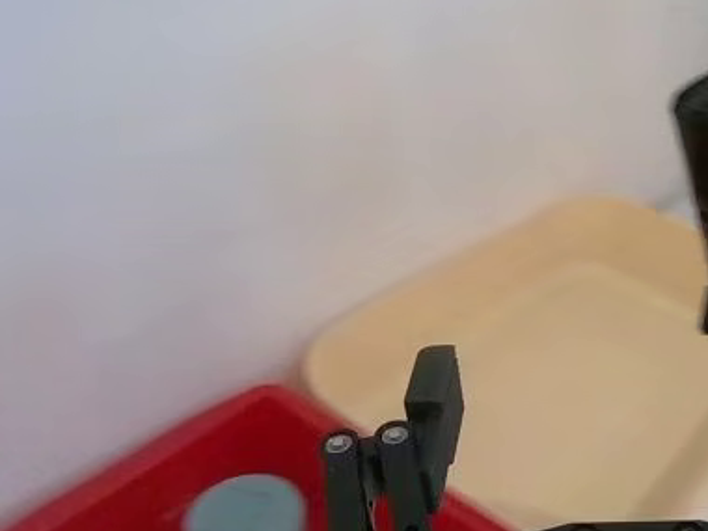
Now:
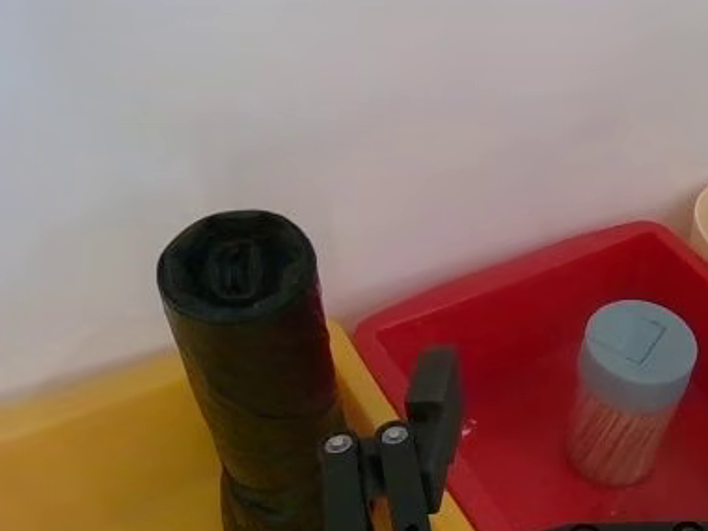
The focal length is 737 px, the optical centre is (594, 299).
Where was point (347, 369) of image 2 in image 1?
out of view
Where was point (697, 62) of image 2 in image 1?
[269, 237]
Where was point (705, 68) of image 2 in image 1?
[280, 239]
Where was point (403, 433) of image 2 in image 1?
on the gripper
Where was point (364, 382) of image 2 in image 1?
out of view
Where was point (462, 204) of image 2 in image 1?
[32, 431]
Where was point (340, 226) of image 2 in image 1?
out of view
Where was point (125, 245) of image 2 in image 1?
out of view
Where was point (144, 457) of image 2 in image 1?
out of view
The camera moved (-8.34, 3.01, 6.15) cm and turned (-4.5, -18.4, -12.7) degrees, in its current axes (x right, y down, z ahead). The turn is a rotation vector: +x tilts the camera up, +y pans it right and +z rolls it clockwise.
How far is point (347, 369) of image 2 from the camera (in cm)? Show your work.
In image 1: out of view, so can't triangulate
Estimated depth ~ 30.6 cm
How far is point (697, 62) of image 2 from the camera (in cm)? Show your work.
In image 1: (269, 237)
Lens distortion: small
Without the rotation = (269, 237) rotated by (4.5, 18.4, 12.7) degrees = (546, 145)
Disparity in x = 546 - 697 = -151 px
Pixels from centre = 546 - 594 = -48 px
Depth = (focal length * move right - pixels from centre * move ahead) / disparity = (737 * (-8.34) - (-48) * 6.15) / (-151) = (-6146.58 - (-295.2)) / (-151) = -5851.38 / (-151) = 38.8 cm
